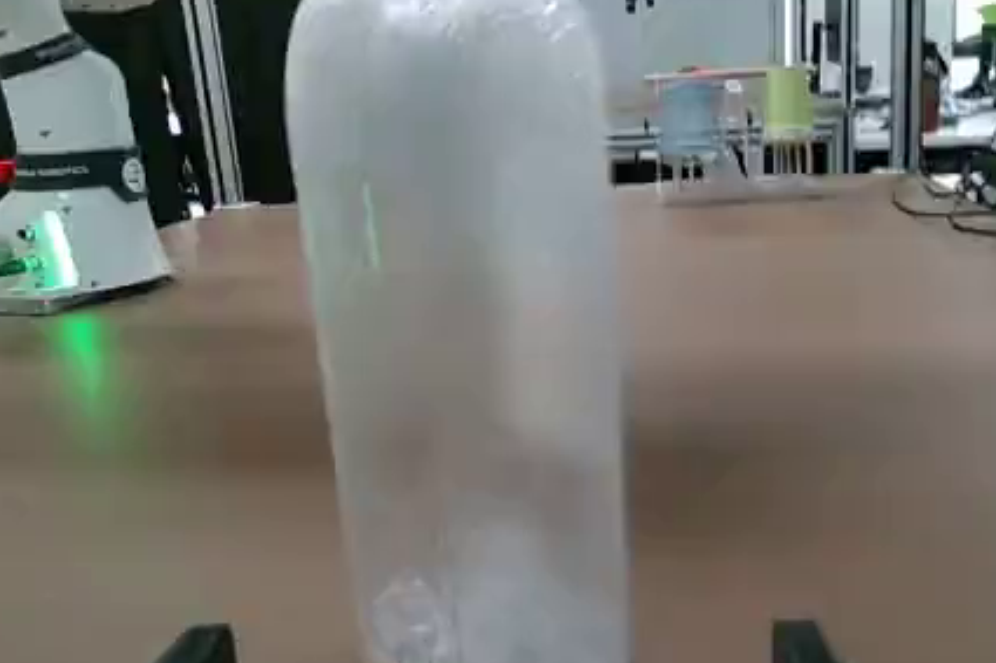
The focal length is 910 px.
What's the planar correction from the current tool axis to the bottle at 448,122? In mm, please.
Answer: 20 mm to the left; 92 mm up
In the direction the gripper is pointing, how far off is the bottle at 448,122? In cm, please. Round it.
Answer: 8 cm
